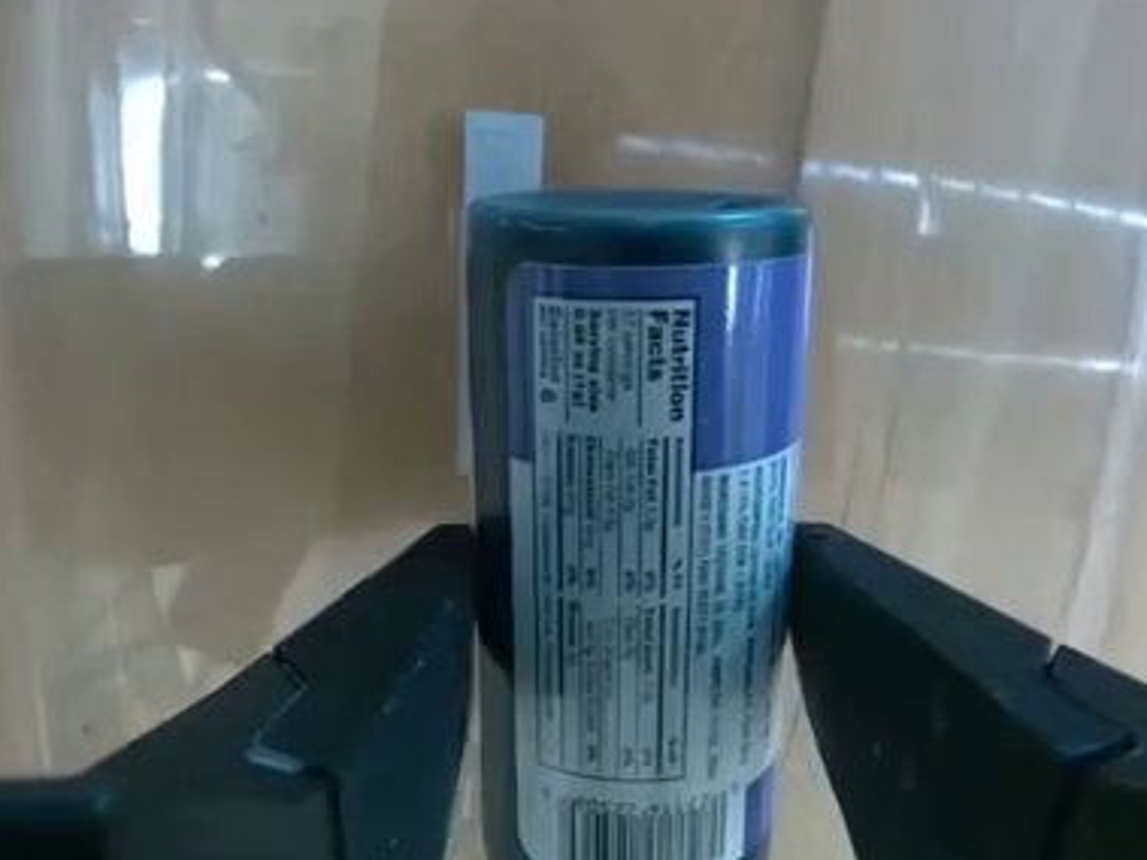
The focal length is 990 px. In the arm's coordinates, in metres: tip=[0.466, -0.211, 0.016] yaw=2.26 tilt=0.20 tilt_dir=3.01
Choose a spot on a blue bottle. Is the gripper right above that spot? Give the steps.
Blue bottle: pixel (637, 567)
Where the gripper would land: (655, 581)
Error right in the image ≈ -0.007 m
Error up in the image ≈ 0.010 m
Image right, in the arm's axes = (cos(yaw), sin(yaw)) = (cos(2.26), sin(2.26)) = (-0.636, 0.772)
Image up, in the arm's axes = (-sin(yaw), cos(yaw)) = (-0.772, -0.636)
Move = error right × image right + error up × image up = -0.007 × (-0.636, 0.772) + 0.010 × (-0.772, -0.636) = (-0.003, -0.012) m
Target = tip + move = (0.466, -0.211) + (-0.003, -0.012) = (0.463, -0.223) m
Distance to move = √((-0.003)² + (-0.012)²) = 0.012 m
Lined up (within 0.02 m)? 0.012 < 0.02, so yes
